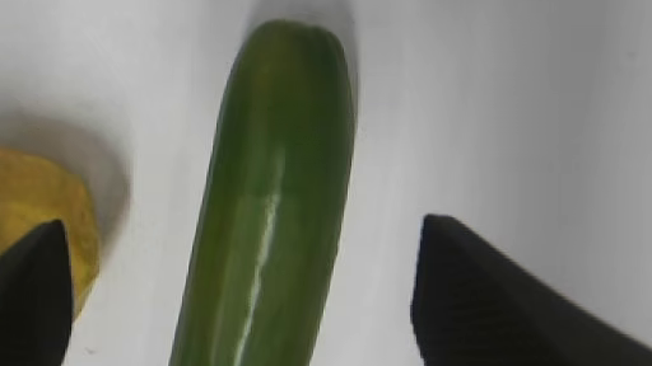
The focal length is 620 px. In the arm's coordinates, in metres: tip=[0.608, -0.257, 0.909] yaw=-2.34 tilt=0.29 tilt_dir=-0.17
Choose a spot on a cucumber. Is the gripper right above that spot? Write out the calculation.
Cucumber: pixel (268, 230)
Spot straight below the gripper: (274, 175)
Error right in the image ≈ -0.002 m
Error up in the image ≈ -0.017 m
Image right, in the arm's axes = (cos(yaw), sin(yaw)) = (cos(-2.34), sin(-2.34)) = (-0.696, -0.718)
Image up, in the arm's axes = (-sin(yaw), cos(yaw)) = (0.718, -0.696)
Move = error right * image right + error up * image up = -0.002 * (-0.696, -0.718) + (-0.017) * (0.718, -0.696) = (-0.011, 0.013) m
New position = tip + move = (0.608, -0.257) + (-0.011, 0.013) = (0.597, -0.244) m
Length of the move = sqrt((-0.011)^2 + 0.013^2) = 0.017 m
Lined up (within 0.02 m)? 0.017 < 0.02, so yes
